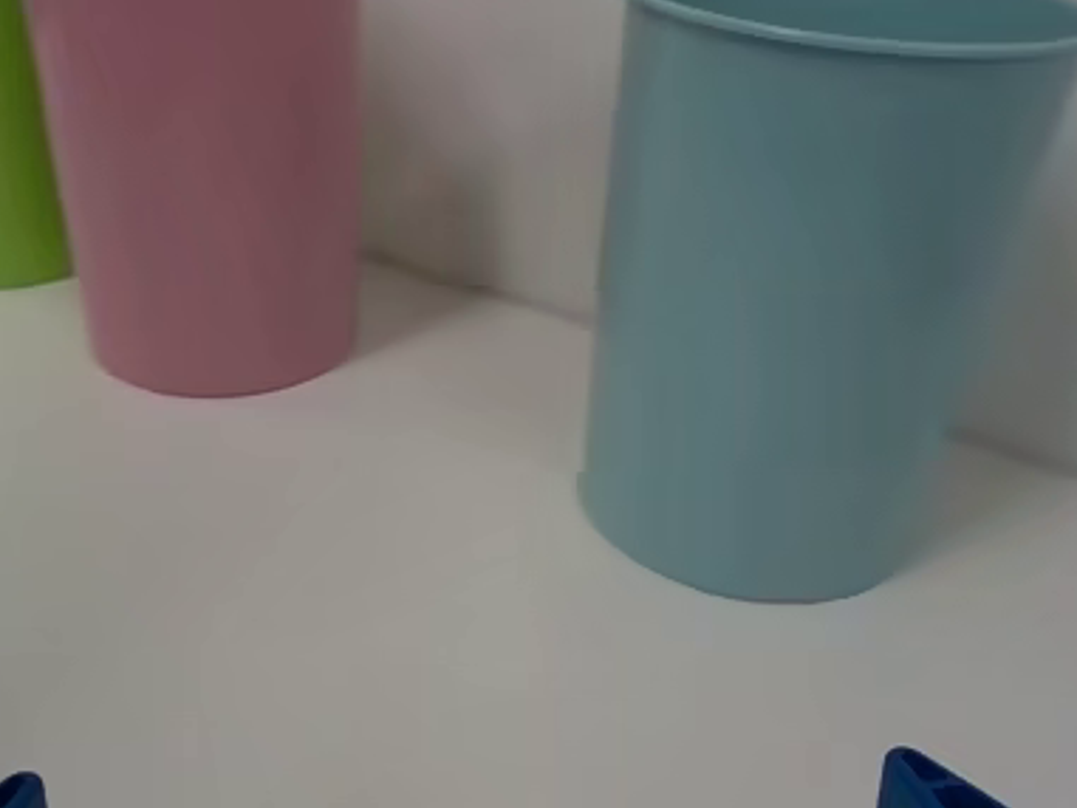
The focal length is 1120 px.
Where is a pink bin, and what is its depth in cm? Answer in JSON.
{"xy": [202, 131], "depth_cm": 49.4}
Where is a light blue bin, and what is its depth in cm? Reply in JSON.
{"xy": [840, 272], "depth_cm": 36.6}
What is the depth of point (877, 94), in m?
0.330
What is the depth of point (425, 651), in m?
0.422
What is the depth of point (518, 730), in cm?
39.1
